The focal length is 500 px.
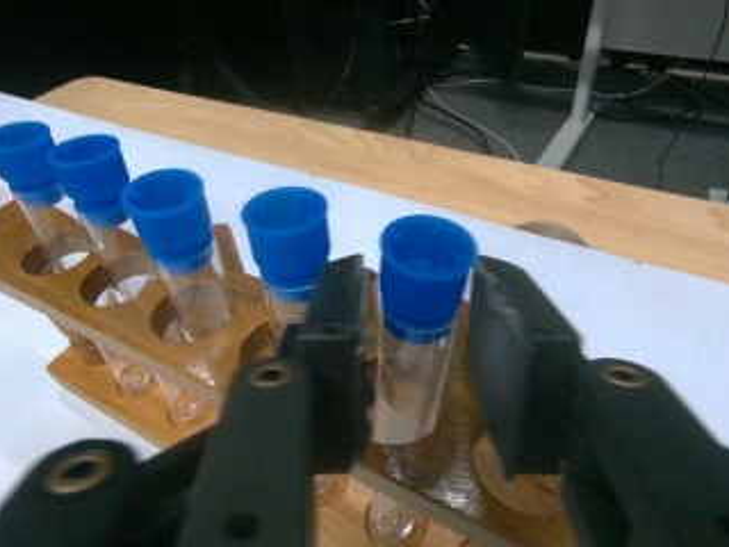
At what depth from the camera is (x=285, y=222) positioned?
89mm

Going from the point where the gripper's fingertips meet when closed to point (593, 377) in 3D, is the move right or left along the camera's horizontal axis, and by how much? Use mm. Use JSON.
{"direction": "right", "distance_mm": 21}

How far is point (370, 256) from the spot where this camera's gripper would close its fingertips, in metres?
0.16

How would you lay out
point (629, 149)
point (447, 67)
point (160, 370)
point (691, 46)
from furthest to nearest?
point (447, 67)
point (629, 149)
point (691, 46)
point (160, 370)

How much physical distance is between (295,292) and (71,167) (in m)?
0.07

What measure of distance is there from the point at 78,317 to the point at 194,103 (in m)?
0.40

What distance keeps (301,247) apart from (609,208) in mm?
283

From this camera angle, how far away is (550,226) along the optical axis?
30.2 cm

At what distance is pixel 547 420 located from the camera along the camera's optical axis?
7.0 cm

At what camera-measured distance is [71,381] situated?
0.21 meters

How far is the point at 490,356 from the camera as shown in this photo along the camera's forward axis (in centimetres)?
8.0

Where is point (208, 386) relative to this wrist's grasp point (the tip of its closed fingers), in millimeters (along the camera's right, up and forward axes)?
(-46, -20, 4)

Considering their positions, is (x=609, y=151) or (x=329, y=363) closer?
(x=329, y=363)

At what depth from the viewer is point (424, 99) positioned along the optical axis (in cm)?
180.6

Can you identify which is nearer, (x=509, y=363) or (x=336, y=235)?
(x=509, y=363)

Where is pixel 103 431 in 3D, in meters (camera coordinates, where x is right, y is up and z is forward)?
(-0.109, -0.066, 0.207)

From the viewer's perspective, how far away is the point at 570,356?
6.7 centimetres

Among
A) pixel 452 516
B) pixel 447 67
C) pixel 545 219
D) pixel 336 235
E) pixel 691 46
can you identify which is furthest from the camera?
pixel 447 67

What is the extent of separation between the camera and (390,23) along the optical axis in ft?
5.01

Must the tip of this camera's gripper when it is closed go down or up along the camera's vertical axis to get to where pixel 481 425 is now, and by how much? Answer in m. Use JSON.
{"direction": "down", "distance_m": 0.024}

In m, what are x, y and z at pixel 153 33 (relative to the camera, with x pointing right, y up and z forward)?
(-0.589, 0.672, 1.379)

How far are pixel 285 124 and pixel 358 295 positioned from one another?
388 mm

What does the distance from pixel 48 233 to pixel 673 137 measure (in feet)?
5.59

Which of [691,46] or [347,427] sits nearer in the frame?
[347,427]

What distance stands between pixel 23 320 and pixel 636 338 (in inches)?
11.84

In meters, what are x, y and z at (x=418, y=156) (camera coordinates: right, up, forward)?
(0.041, 0.089, 0.377)

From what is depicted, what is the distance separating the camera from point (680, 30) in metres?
1.27
